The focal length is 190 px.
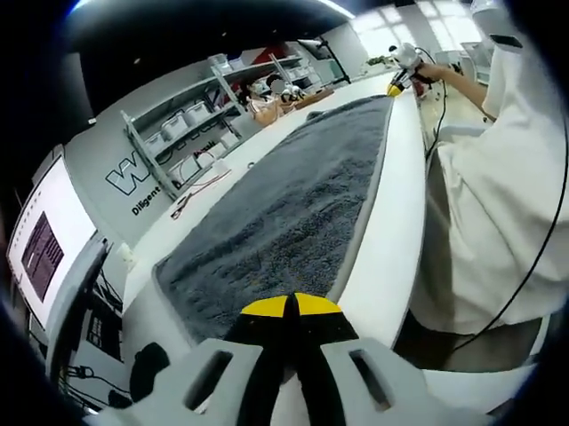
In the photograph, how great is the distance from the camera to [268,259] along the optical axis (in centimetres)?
16.5

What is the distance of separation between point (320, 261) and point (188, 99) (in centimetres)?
325.3

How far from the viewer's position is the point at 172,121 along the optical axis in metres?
1.739

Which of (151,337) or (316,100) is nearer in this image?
(151,337)

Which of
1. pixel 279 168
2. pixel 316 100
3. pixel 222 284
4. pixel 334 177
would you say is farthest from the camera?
pixel 316 100

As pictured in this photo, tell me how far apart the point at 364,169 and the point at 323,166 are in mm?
73

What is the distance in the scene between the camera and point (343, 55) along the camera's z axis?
381.9cm

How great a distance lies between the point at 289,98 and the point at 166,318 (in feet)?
5.845

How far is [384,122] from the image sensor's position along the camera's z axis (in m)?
0.291

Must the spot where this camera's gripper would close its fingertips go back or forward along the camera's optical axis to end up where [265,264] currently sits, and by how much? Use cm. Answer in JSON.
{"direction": "forward", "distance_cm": 3.7}

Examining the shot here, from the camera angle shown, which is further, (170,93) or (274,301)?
(170,93)

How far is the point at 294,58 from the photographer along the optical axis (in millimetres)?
3317

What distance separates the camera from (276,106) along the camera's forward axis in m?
1.510

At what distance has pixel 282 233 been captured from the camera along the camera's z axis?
183 millimetres

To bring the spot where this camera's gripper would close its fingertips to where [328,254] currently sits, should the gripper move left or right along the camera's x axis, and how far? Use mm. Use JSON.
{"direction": "right", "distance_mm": 33}

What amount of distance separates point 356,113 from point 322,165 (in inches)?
11.00

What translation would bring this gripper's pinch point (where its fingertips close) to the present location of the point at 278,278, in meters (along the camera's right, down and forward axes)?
(-0.005, 0.002, 0.018)

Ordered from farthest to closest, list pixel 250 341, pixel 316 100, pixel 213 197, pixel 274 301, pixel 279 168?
1. pixel 316 100
2. pixel 213 197
3. pixel 279 168
4. pixel 274 301
5. pixel 250 341

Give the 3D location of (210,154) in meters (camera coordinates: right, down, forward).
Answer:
(-1.072, -0.794, 2.343)

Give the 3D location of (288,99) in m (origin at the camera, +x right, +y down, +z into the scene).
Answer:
(0.001, -1.030, 1.497)

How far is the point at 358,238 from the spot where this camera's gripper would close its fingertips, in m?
0.066

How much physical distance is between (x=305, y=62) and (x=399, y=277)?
5.237m

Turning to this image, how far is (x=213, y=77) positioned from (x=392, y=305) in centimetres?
306.5

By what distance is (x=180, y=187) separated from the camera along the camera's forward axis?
2141 mm

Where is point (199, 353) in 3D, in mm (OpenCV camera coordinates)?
(-32, 50, 47)

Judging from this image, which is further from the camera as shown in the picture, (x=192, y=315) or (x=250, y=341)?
(x=192, y=315)

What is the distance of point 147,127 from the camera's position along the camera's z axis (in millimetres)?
1929
